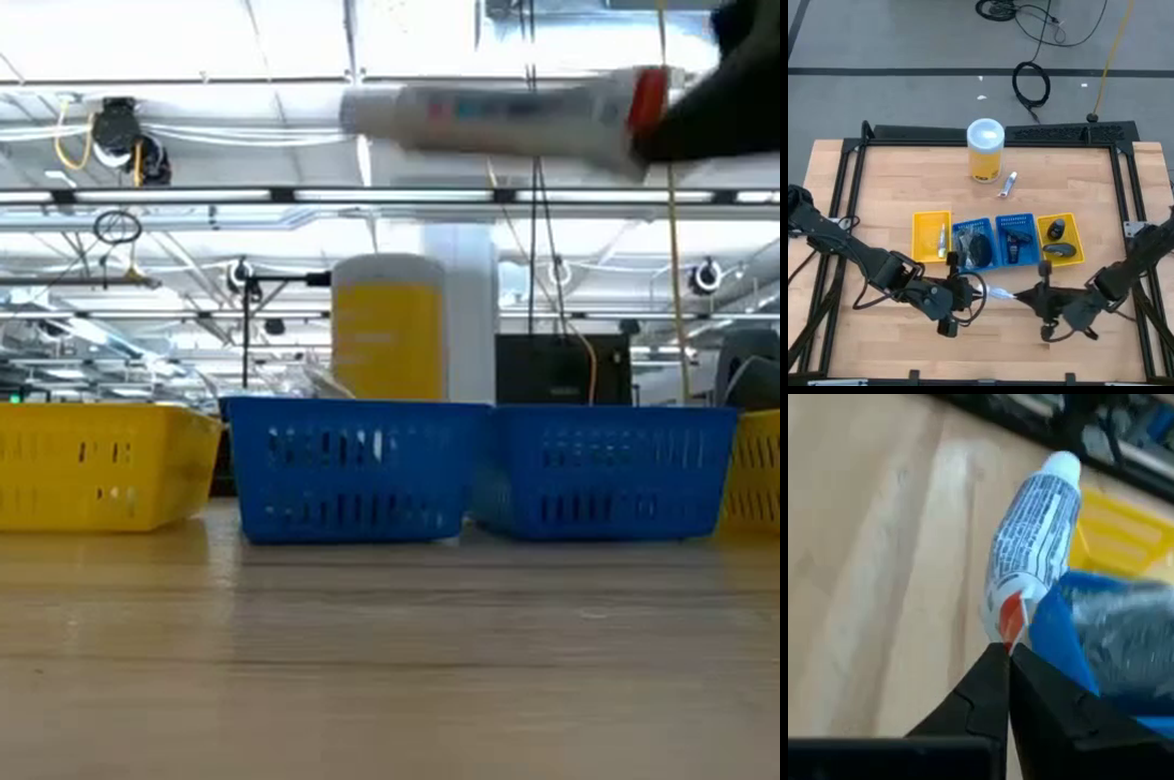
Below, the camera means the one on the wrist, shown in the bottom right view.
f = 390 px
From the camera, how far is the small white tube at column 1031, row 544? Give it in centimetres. It's 11.6 cm away.
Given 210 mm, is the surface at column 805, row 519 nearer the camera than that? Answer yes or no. No.
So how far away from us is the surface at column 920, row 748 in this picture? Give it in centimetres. The depth is 3.4 cm.
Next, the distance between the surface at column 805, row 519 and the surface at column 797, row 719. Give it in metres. It's about 0.152 m.
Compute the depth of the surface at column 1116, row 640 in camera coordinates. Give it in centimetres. The camera is 24.4 cm from the surface at column 1116, row 640.
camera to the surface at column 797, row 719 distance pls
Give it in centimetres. The surface at column 797, row 719 sits about 19.0 cm away.
